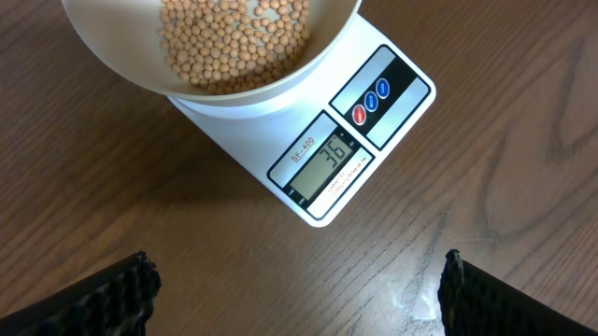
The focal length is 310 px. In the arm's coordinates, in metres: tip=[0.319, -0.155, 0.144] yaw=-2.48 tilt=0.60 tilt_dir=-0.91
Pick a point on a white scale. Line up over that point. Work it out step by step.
White scale: pixel (312, 148)
Where the gripper would land: (300, 236)
Gap right in the picture: about 0.009 m
Gap up in the picture: about 0.068 m
Picture right, in the arm's axes = (cos(yaw), sin(yaw)) = (cos(-2.48), sin(-2.48)) = (-0.789, -0.614)
Picture up, in the arm's axes = (-sin(yaw), cos(yaw)) = (0.614, -0.789)
Move = gap right * picture right + gap up * picture up = 0.009 * (-0.789, -0.614) + 0.068 * (0.614, -0.789) = (0.035, -0.059) m
Target = tip + move = (0.319, -0.155) + (0.035, -0.059) = (0.354, -0.214) m
Length of the move = sqrt(0.035^2 + (-0.059)^2) = 0.069 m
Already lined up (within 0.02 m)? 0.069 >= 0.02, so no
